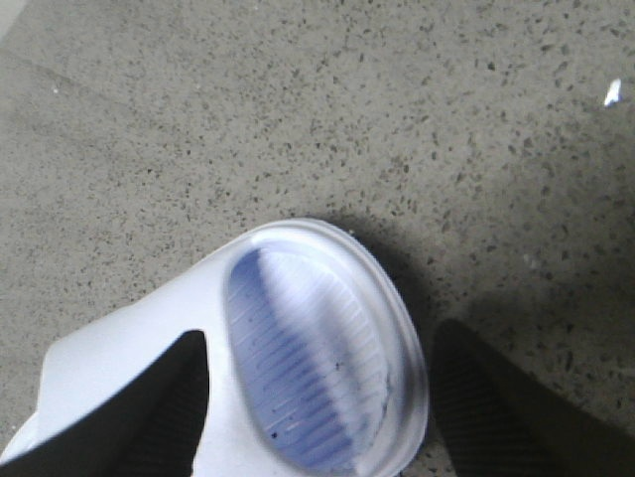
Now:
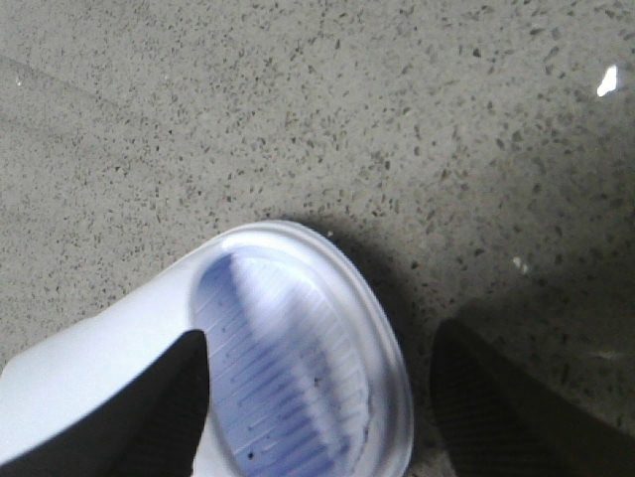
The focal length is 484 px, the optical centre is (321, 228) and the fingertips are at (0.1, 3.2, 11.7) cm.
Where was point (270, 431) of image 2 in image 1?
[293, 413]
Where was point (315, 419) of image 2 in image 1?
[335, 401]
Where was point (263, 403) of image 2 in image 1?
[287, 387]
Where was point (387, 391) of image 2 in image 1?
[404, 372]
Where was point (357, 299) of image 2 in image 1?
[378, 289]
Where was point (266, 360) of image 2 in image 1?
[290, 347]
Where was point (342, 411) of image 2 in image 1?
[362, 392]
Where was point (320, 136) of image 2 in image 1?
[344, 142]
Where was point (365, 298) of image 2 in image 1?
[386, 289]
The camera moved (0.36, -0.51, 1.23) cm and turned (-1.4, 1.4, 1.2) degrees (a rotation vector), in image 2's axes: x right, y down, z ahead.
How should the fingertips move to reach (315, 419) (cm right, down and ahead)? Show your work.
In image 1: (335, 401)
Lens distortion: small
Without the rotation = (335, 401) rotated by (1.4, -1.4, -1.2) degrees = (327, 387)
Shift in y = 387 − 419 = -32 px
Pixels from centre = 387 − 228 = 159 px
Depth = (focal length × move down − pixels from centre × move ahead) / shift = (484 × (-0.51) − 159 × 1.23) / (-32) = (-246.84 − 195.57) / (-32) = -442.41 / (-32) = 13.8 cm
Right of the camera = (x − centre x) × depth / focal length = (315 − 321) × 13.8 / 484 = -0.2 cm
Down from the camera = (y − centre y) × depth / focal length = (419 − 228) × 13.8 / 484 = 5.4 cm
Offset = (right, down, depth) − fingertips = (-0.2, 5.4, 13.8) − (0.1, 3.2, 11.7) = (-0.3, 2.2, 2.1) cm
Between the fingers? no
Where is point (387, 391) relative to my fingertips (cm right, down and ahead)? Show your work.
In image 1: (404, 372)
Lens distortion: small
Without the rotation = (404, 372) rotated by (1.4, -1.4, -1.2) degrees = (394, 357)
Shift in y = 357 − 391 = -34 px
Pixels from centre = 357 − 228 = 129 px
Depth = (focal length × move down − pixels from centre × move ahead) / shift = (484 × (-0.51) − 129 × 1.23) / (-34) = (-246.84 − 158.67) / (-34) = -405.51 / (-34) = 11.9 cm
Right of the camera = (x − centre x) × depth / focal length = (387 − 321) × 11.9 / 484 = 1.6 cm
Down from the camera = (y − centre y) × depth / focal length = (391 − 228) × 11.9 / 484 = 4.0 cm
Offset = (right, down, depth) − fingertips = (1.6, 4.0, 11.9) − (0.1, 3.2, 11.7) = (1.5, 0.8, 0.2) cm
Between the fingers? yes
